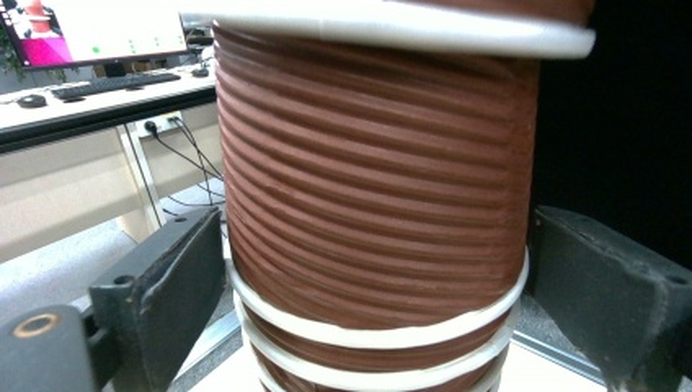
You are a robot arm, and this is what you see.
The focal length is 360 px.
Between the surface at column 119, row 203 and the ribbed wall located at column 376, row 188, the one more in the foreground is the ribbed wall located at column 376, row 188.
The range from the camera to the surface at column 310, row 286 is 6.3cm.
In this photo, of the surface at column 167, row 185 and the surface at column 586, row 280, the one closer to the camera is the surface at column 586, row 280.
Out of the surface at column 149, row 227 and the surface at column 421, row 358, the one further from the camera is the surface at column 149, row 227.
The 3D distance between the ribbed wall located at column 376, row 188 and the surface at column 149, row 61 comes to 178.3cm.
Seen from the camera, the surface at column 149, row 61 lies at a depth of 151.2cm.
